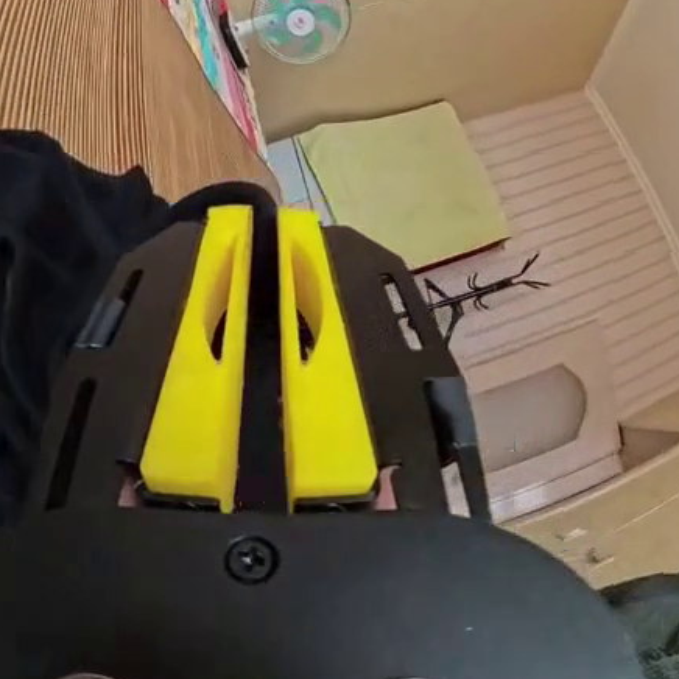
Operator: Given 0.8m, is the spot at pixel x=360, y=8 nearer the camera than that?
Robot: No.
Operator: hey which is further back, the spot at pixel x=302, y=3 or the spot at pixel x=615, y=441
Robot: spot at pixel x=615, y=441
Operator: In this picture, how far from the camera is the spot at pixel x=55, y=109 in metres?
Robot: 0.33
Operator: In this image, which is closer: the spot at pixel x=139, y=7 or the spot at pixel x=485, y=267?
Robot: spot at pixel x=139, y=7
